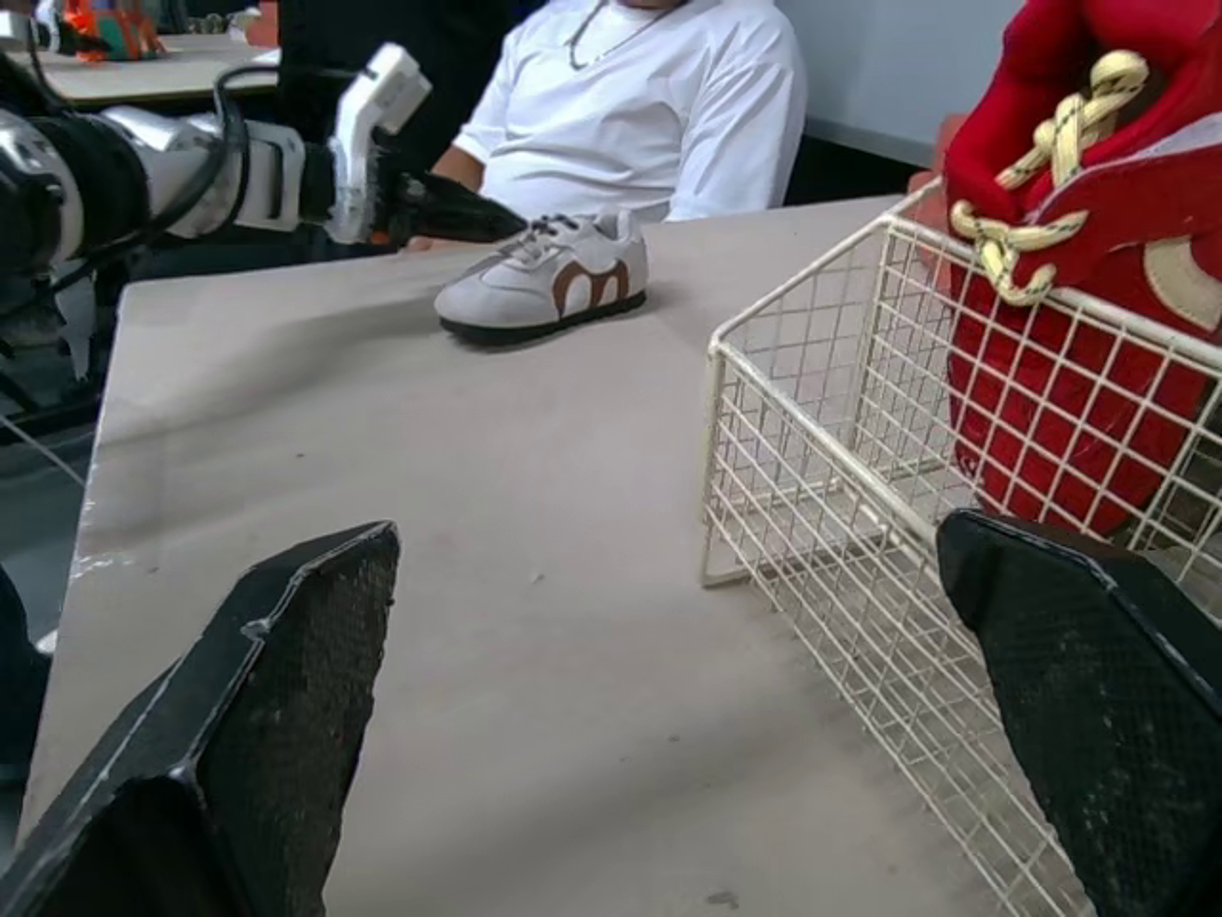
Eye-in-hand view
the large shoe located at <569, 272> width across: 7.3 centimetres.
